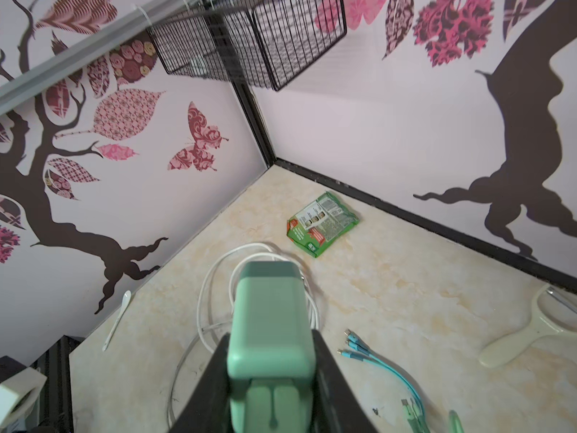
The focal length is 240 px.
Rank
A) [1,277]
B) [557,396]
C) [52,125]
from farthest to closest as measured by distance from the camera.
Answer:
1. [1,277]
2. [52,125]
3. [557,396]

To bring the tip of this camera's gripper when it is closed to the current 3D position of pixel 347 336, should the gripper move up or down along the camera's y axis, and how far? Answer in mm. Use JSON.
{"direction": "down", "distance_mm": 136}

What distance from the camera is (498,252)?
1.452 feet

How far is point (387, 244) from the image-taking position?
1.613ft

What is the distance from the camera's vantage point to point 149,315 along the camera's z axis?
1.810 feet

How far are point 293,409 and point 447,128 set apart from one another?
1.456ft

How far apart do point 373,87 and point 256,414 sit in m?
0.47

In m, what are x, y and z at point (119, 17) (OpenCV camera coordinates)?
(-0.333, -0.369, 0.438)

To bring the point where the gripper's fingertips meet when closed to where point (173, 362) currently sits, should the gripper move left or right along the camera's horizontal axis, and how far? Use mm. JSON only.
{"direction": "left", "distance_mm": 216}

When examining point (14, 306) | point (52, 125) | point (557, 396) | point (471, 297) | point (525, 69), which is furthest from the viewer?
point (14, 306)

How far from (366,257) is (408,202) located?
0.15m

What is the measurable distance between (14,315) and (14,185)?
290mm

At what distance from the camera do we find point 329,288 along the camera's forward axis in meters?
0.47

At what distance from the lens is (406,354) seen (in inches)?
14.85

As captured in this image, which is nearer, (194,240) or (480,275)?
(480,275)

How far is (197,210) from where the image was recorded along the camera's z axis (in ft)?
2.37

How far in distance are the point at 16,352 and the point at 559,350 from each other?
1.01 meters

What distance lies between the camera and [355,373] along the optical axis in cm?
38.0

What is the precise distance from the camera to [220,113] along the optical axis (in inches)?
25.78

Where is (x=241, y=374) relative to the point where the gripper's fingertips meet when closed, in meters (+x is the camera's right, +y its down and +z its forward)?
(-0.005, -0.004, -0.026)

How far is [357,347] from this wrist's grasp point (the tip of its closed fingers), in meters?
0.35

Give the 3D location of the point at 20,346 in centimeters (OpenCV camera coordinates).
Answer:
(-63.6, 28.9, 53.9)

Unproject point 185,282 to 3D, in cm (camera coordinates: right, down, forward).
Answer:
(-25.4, 15.0, 58.1)

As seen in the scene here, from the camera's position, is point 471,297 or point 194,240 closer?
point 471,297

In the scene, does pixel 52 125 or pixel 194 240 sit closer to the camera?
pixel 52 125

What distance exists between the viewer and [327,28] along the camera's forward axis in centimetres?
35.4

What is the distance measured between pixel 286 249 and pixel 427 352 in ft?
0.97
